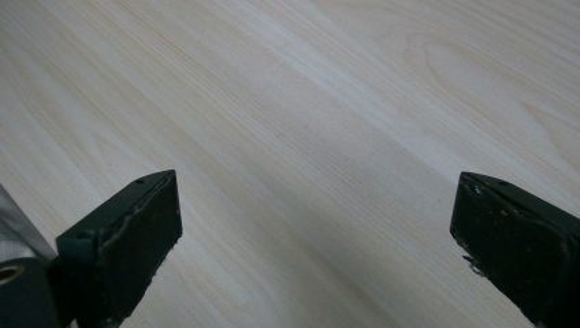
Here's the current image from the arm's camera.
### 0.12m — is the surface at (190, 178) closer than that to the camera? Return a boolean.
false

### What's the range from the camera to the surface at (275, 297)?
It's about 16.2cm away.

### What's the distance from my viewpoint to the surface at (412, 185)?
Maybe 17.2cm.

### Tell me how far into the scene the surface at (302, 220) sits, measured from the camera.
Close to 17.2cm.

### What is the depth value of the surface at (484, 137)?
The depth is 17.7cm.

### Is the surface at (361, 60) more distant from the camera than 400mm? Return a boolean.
false

